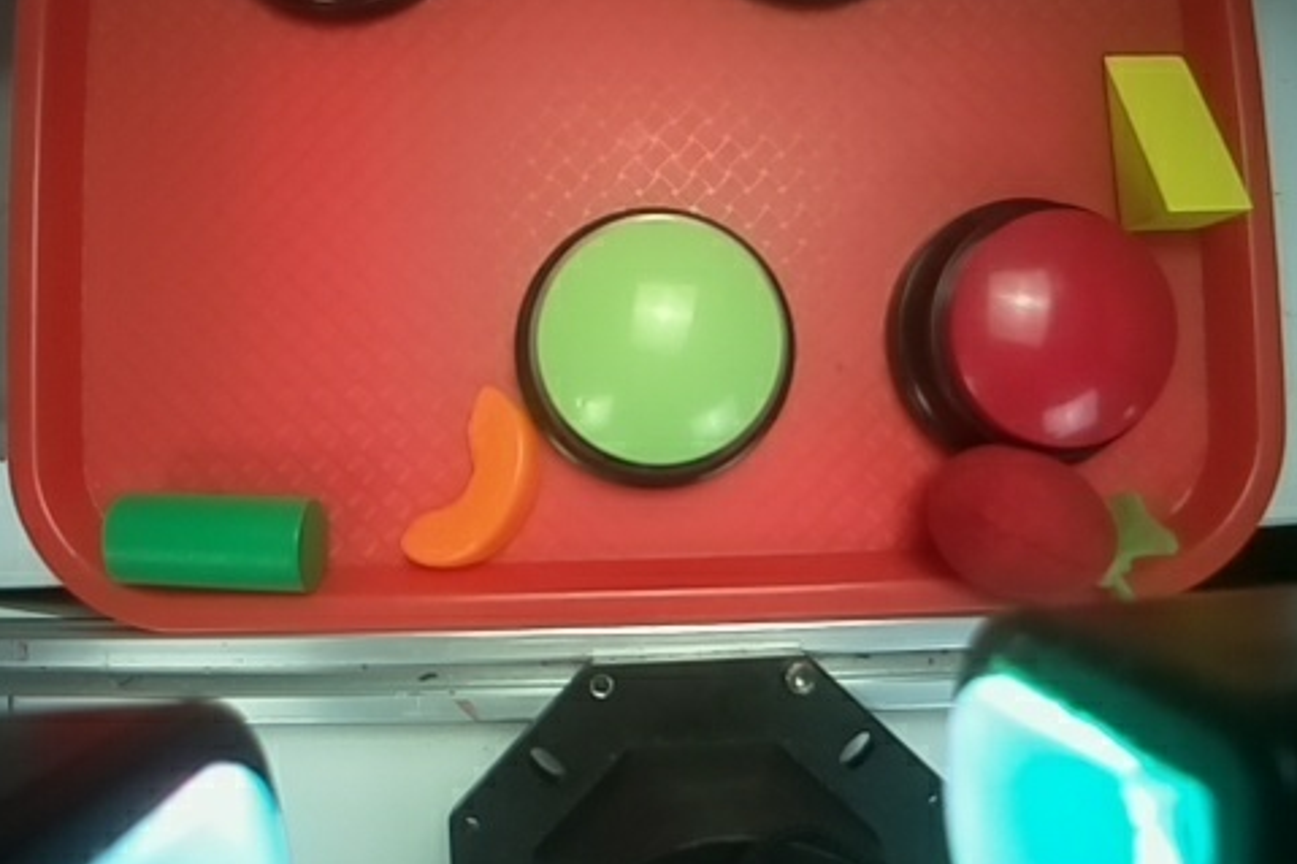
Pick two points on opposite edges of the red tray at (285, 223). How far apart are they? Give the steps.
Physical size ≈ 40.6 cm
Opposite edges: (14, 200), (1268, 200)
Apparent size = 1268 - 14 = 1254 px
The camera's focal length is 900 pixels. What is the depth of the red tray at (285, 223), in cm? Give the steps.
Distance = focal length · physical size / apparent size = 900 · 40.6 / 1254 = 29.1 cm
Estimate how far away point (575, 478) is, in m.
0.288
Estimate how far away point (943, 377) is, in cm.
26.5
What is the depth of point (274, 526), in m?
0.265
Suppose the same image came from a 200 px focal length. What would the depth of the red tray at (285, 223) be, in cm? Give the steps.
Distance = focal length · physical size / apparent size = 200 · 40.6 / 1254 = 6.5 cm
